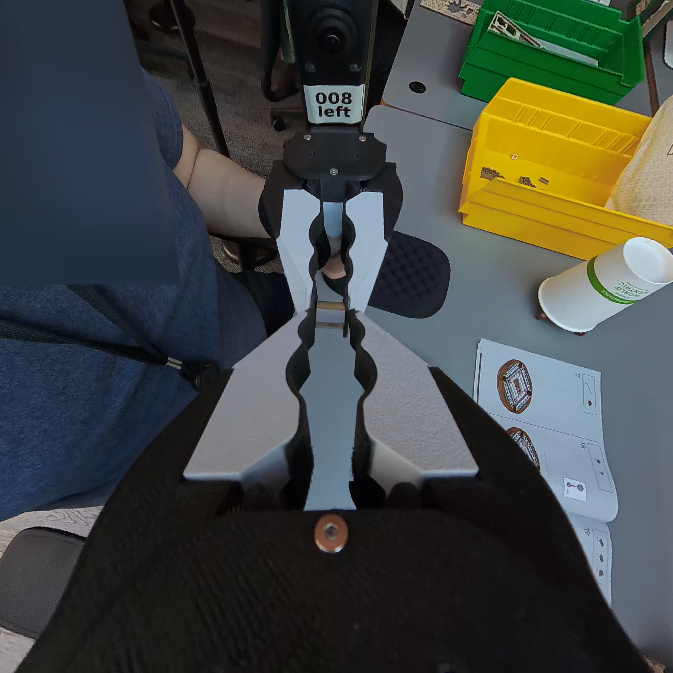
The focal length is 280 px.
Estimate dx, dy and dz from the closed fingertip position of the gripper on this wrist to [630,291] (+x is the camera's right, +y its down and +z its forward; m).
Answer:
(0.335, -0.038, 0.168)

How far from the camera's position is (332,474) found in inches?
13.19

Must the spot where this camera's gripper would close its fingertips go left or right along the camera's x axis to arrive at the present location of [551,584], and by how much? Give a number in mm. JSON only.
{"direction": "right", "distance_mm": 37}

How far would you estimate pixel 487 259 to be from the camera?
451 mm

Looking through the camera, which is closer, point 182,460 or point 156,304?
point 182,460

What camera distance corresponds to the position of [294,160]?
19.6 centimetres

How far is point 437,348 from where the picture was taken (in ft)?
1.300

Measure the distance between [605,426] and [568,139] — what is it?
18.33 inches

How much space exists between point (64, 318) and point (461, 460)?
0.253 m

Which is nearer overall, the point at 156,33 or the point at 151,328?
the point at 151,328

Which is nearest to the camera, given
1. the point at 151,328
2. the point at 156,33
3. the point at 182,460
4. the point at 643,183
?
the point at 182,460

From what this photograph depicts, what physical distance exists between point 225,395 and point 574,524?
45.3 cm

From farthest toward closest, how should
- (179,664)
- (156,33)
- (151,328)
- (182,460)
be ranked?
1. (156,33)
2. (151,328)
3. (182,460)
4. (179,664)

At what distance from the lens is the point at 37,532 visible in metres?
0.349

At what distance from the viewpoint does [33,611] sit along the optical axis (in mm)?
319

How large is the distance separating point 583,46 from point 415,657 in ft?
3.290

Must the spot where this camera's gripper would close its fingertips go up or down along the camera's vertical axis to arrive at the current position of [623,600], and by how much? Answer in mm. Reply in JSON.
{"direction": "down", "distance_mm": 310}

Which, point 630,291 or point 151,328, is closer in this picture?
point 151,328

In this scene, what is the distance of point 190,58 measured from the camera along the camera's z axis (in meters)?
0.603

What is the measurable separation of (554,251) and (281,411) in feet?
1.831

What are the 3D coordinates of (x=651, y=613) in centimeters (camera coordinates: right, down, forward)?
(35.2, 31.0, 31.5)

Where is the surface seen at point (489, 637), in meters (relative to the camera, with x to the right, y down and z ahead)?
(0.021, 0.042, 0.039)

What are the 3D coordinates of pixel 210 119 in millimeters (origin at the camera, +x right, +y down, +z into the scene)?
(-331, -568, 739)

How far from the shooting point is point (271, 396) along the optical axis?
0.274 ft

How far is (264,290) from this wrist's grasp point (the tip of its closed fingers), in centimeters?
36.7

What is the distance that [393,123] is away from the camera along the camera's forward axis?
533 mm

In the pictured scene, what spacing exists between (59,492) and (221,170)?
1.229 ft
